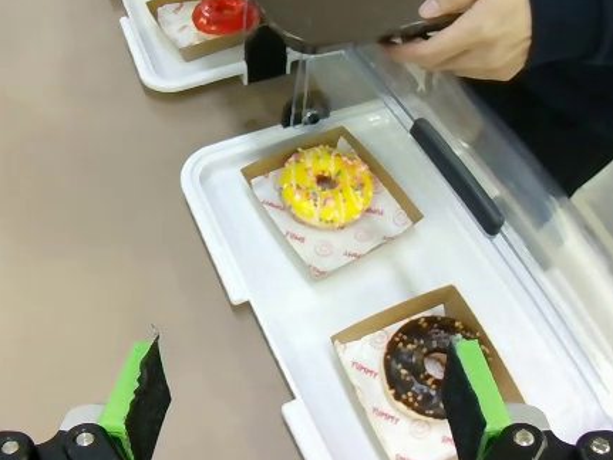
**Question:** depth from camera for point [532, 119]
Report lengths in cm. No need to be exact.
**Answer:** around 63 cm

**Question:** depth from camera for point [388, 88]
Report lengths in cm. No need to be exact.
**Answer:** around 61 cm

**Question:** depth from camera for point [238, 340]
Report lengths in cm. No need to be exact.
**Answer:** around 45 cm

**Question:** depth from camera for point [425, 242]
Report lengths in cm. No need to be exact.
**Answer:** around 51 cm

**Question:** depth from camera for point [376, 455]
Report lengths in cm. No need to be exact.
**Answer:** around 40 cm

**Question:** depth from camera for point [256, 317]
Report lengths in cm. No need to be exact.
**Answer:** around 46 cm

